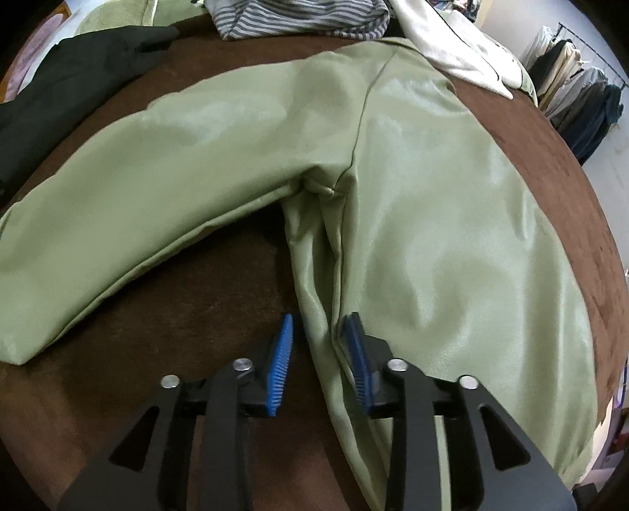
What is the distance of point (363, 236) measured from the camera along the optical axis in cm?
13.0

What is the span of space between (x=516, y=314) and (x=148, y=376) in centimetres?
25.2

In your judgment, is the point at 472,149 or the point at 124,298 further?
the point at 472,149

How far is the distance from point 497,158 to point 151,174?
0.33 metres

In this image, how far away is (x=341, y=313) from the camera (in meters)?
0.11

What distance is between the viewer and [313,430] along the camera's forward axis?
107mm

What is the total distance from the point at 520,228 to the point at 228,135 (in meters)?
0.27

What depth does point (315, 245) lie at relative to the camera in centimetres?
13.1

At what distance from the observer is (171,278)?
13.0 cm

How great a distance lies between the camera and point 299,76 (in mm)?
216

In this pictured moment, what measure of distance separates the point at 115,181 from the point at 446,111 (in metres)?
0.33

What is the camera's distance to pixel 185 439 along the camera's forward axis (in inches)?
1.98

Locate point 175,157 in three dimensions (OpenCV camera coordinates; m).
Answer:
(-0.102, -0.075, 0.144)

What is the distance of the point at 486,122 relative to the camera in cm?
28.8

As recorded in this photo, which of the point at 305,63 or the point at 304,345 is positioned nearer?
the point at 304,345

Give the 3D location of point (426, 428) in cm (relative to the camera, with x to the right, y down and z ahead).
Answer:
(2.8, 4.3, 4.6)

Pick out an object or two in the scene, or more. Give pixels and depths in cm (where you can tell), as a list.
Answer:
- black garment [59, 98]
- brown cover [177, 314]: 12.2 cm
- clothes rack [578, 102]
- pale green leather-look jacket [413, 196]: 15.3 cm

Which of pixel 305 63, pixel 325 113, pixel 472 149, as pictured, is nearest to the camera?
pixel 325 113
